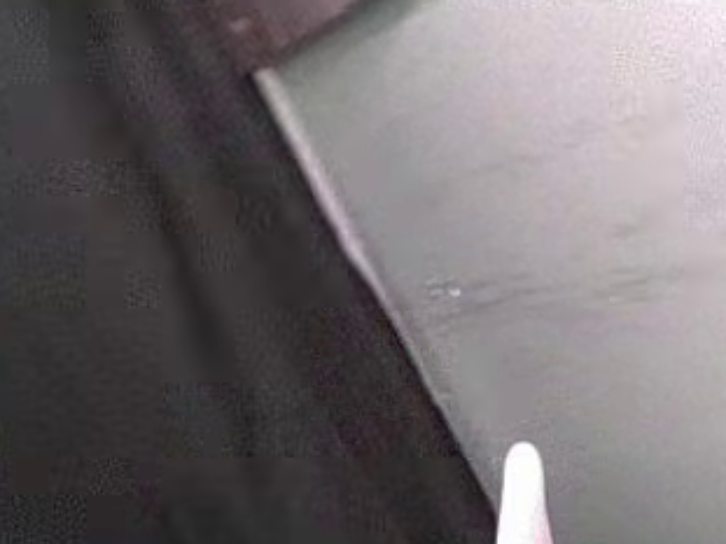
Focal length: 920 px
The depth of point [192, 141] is 976 mm.
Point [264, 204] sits 989 mm from the camera.
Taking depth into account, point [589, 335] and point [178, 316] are 423 mm apart.
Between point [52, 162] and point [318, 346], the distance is 327 mm.
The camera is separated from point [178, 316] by 982 mm.
